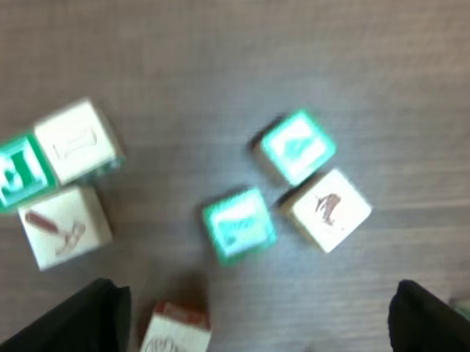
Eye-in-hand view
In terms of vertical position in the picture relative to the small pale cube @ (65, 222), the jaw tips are further down.
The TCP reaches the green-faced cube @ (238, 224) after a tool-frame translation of 0.1 inches to the left, 1.7 inches down and 3.6 inches forward.
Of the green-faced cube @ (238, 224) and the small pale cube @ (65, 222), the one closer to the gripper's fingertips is the green-faced cube.
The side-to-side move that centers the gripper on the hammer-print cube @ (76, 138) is 3.2 inches to the left.
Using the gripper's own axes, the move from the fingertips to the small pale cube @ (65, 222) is 3.4 inches to the left, 1.5 inches down and 3.4 inches forward.
